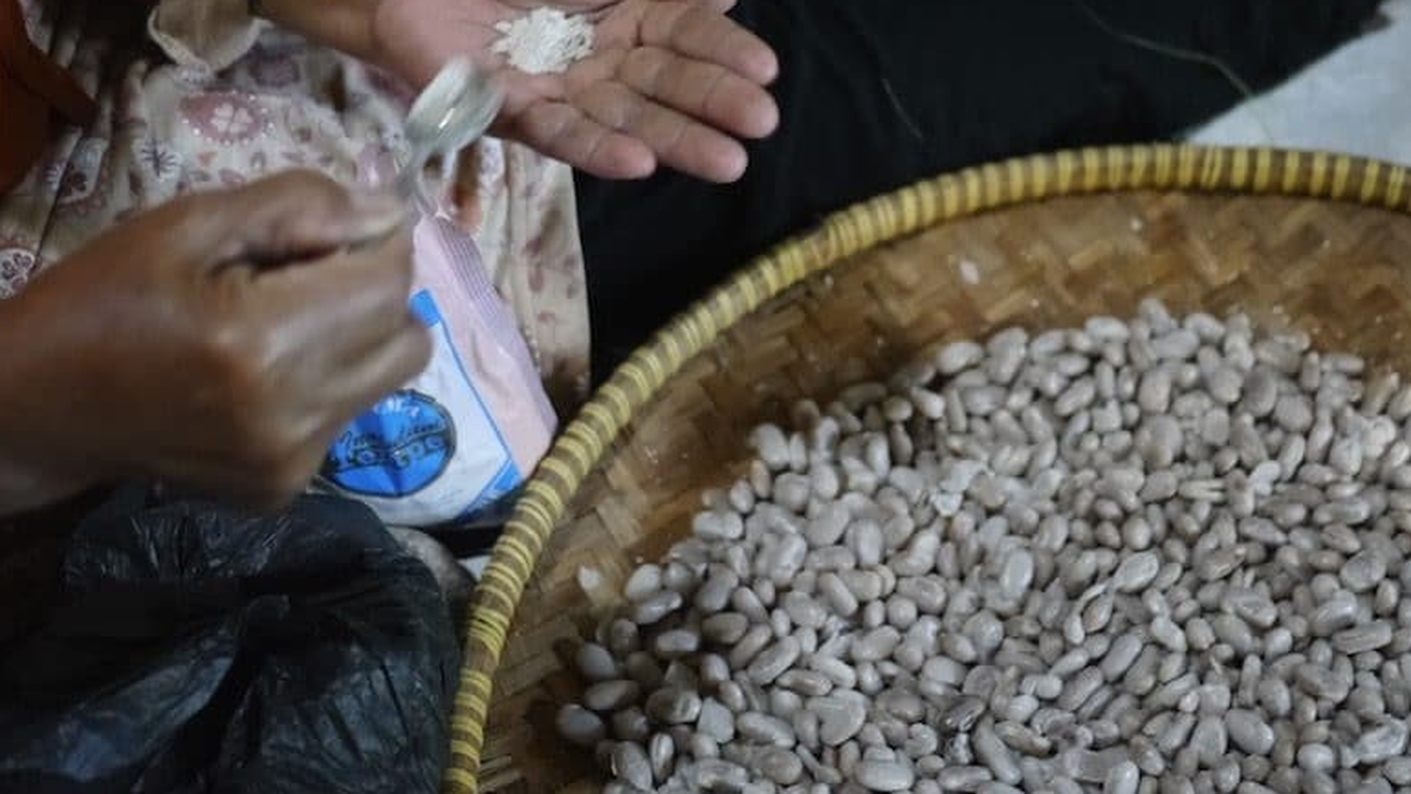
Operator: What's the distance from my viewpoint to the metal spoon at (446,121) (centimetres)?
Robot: 111.3 centimetres.
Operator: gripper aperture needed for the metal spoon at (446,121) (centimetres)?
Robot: Something like 2.9 centimetres.
